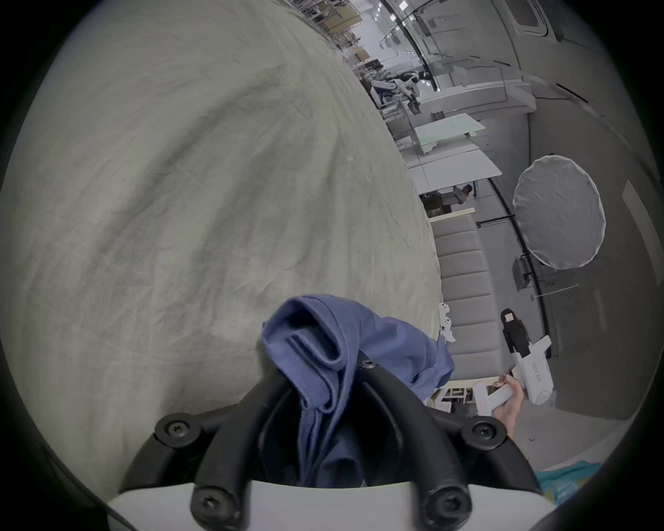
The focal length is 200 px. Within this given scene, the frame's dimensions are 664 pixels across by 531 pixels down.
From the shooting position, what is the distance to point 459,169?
8.234ft

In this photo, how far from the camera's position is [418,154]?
3.399 m

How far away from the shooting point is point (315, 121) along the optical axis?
20.2 centimetres

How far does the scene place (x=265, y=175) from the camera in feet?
0.406

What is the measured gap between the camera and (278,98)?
145 millimetres

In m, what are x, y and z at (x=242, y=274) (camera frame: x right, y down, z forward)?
(-0.048, 0.004, 0.100)

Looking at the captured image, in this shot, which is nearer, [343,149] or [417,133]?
[343,149]

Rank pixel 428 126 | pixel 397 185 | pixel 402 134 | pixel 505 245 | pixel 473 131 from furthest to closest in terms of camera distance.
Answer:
pixel 505 245
pixel 402 134
pixel 428 126
pixel 473 131
pixel 397 185

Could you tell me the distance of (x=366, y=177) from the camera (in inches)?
12.37

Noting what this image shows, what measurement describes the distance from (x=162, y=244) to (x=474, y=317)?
1.290 m

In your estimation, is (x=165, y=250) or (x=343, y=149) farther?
(x=343, y=149)

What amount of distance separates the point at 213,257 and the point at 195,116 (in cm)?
9.1

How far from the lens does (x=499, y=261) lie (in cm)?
556.8

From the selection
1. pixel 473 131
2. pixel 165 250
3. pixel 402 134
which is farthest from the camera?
pixel 402 134

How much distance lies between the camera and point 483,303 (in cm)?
93.1

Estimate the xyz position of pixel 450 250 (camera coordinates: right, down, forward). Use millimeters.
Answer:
(806, -106, 1183)

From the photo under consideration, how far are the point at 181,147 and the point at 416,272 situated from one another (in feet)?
1.822

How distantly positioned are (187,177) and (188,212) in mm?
20

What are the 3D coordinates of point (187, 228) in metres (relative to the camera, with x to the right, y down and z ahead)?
(-0.068, -0.018, 0.076)

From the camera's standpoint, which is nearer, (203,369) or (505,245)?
(203,369)

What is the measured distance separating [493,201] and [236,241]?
10172 mm

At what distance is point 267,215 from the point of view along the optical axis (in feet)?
0.399

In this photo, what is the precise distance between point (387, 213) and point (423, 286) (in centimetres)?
32.5
